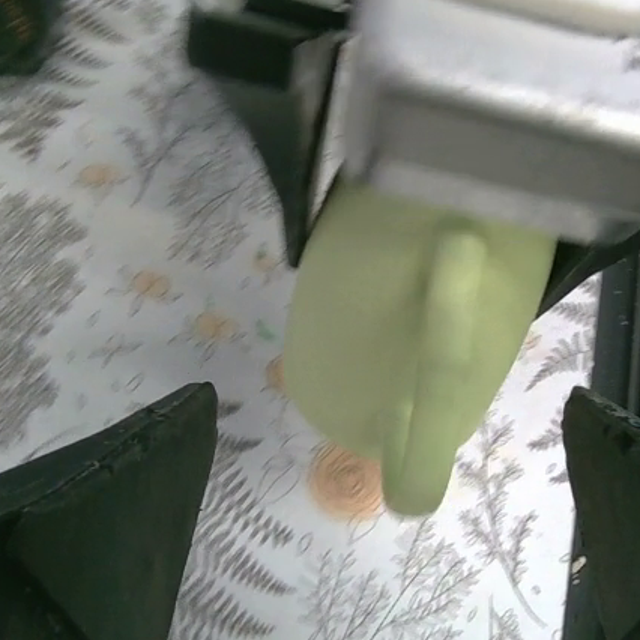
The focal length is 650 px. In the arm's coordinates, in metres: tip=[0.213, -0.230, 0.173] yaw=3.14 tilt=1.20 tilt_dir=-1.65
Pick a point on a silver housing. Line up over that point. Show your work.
Silver housing: at (552, 87)
Going straight down, the gripper lands at: (349, 436)
Gap right in the image ~ -0.002 m
Gap up in the image ~ 0.011 m
Image right, in the arm's axes = (cos(yaw), sin(yaw)) = (cos(3.14), sin(3.14)) = (-1.000, 0.002)
Image up, in the arm's axes = (-sin(yaw), cos(yaw)) = (-0.002, -1.000)
Move = gap right * image right + gap up * image up = -0.002 * (-1.000, 0.002) + 0.011 * (-0.002, -1.000) = (0.002, -0.011) m
New position = tip + move = (0.213, -0.230) + (0.002, -0.011) = (0.215, -0.241) m
Length of the move = sqrt(0.002**2 + (-0.011)**2) = 0.011 m
Lined up to begin with (within 0.02 m)? 0.011 < 0.02, so yes
